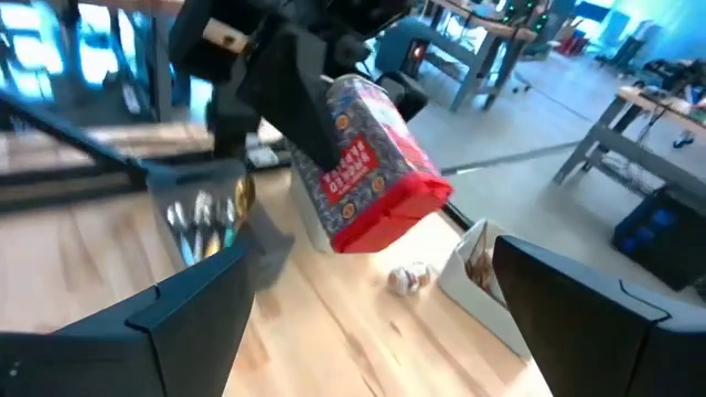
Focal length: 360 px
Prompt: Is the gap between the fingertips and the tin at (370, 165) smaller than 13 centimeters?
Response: yes

